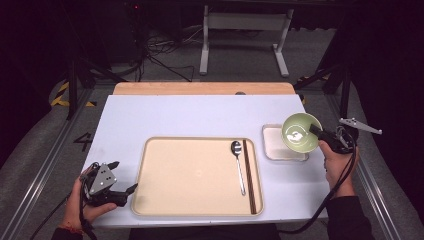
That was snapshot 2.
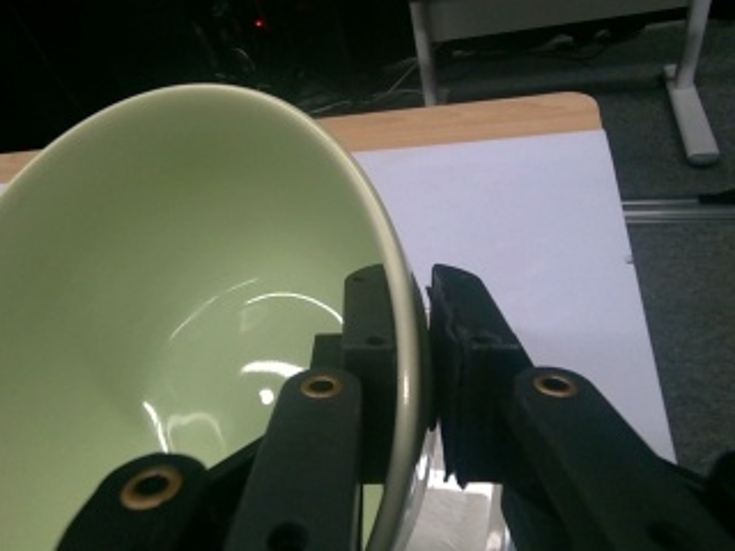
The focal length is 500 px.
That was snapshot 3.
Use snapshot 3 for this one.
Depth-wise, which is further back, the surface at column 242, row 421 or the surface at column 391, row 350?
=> the surface at column 242, row 421
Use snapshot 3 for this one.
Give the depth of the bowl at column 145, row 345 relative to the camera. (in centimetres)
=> around 18.4cm
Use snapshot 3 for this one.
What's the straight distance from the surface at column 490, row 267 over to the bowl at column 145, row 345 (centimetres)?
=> around 17.5cm
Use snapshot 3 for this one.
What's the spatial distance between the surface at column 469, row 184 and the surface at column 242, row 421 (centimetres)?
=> around 22.0cm
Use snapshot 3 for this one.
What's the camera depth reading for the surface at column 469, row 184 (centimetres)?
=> around 32.7cm
